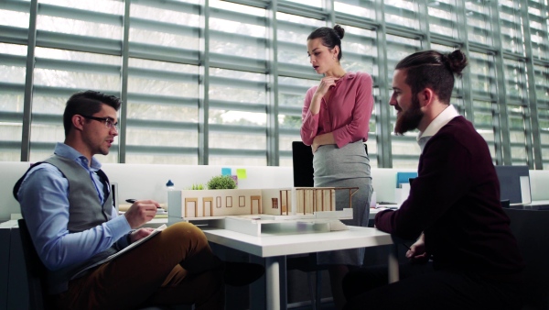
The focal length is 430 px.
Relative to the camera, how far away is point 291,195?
145cm

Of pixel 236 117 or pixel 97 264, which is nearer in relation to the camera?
pixel 97 264

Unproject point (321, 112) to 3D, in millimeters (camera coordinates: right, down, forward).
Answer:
(232, -209, 2119)

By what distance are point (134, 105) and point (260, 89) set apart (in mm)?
1263

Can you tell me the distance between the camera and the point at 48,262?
3.93 ft

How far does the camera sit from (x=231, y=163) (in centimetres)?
421

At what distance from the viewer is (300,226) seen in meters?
1.49

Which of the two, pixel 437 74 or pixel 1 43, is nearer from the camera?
pixel 437 74

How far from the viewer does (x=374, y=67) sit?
5180mm

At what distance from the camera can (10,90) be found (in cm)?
338

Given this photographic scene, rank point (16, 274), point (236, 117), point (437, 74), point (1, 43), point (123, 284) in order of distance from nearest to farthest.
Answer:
point (123, 284) < point (437, 74) < point (16, 274) < point (1, 43) < point (236, 117)

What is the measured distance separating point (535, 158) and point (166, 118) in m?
5.34

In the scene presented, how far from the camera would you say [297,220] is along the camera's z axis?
1.43m

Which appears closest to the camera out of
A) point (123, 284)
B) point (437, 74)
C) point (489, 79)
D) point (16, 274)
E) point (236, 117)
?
point (123, 284)

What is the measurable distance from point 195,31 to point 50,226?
10.7 ft

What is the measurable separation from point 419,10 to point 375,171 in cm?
259

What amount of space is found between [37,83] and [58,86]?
147 millimetres

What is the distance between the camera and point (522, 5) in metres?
6.63

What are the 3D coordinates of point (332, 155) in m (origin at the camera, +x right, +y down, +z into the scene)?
(0.26, 0.00, 1.94)

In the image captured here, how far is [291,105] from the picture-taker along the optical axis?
461 centimetres

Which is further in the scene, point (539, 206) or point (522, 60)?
point (522, 60)

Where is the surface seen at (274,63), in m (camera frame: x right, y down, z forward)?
(0.00, -0.92, 4.36)

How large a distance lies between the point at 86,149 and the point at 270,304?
37.1 inches
